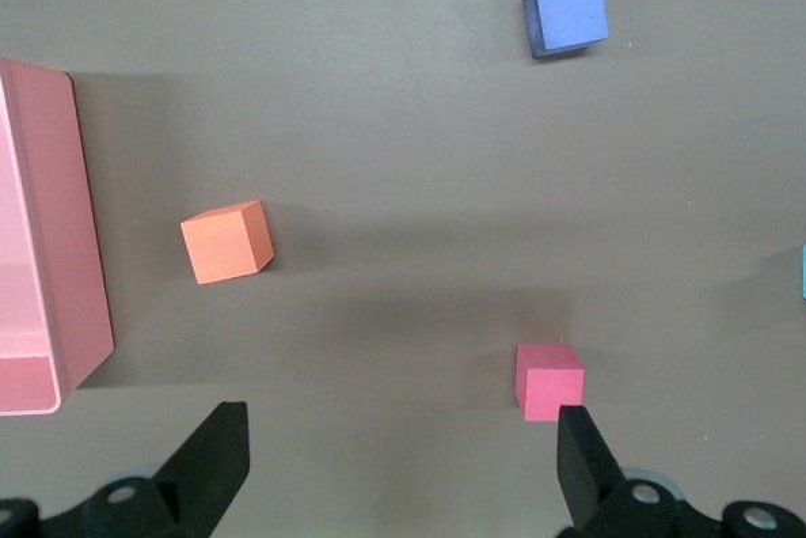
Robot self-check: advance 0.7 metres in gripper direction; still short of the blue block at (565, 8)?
no
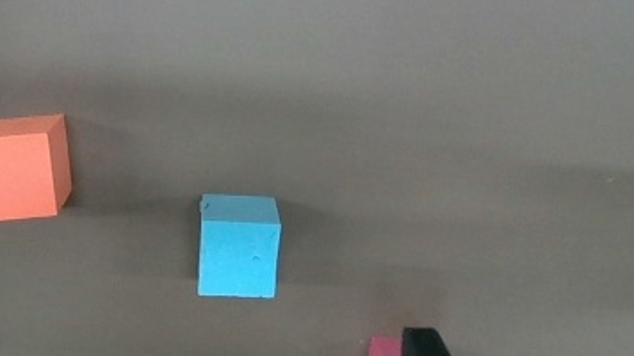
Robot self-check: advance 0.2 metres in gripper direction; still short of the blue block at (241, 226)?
yes
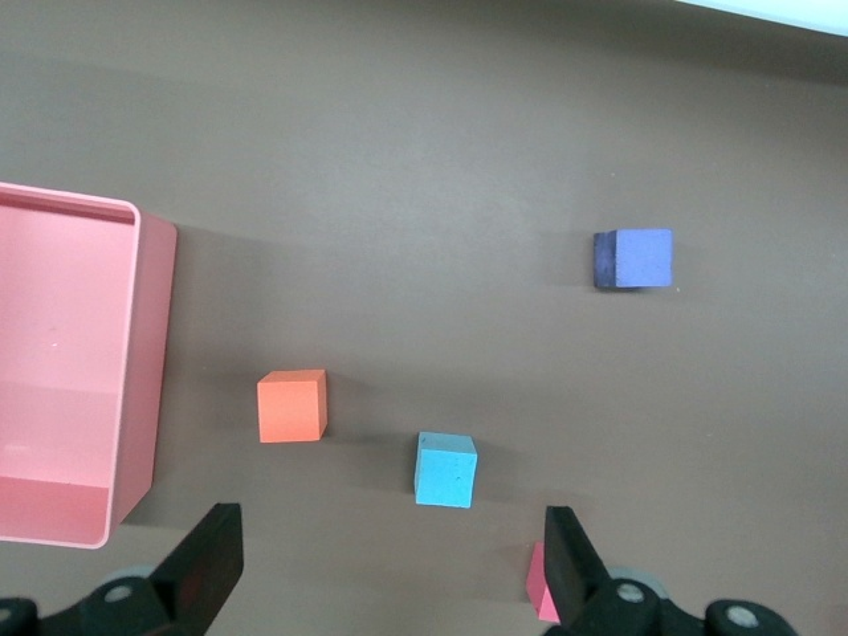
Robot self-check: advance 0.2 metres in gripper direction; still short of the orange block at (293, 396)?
yes
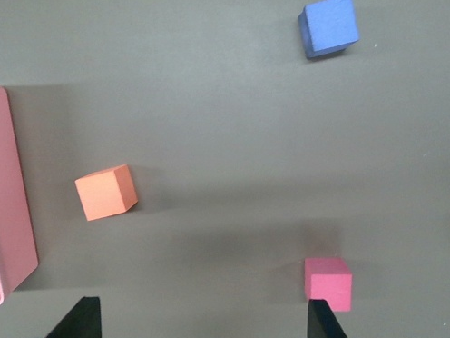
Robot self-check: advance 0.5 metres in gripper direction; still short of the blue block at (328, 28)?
no
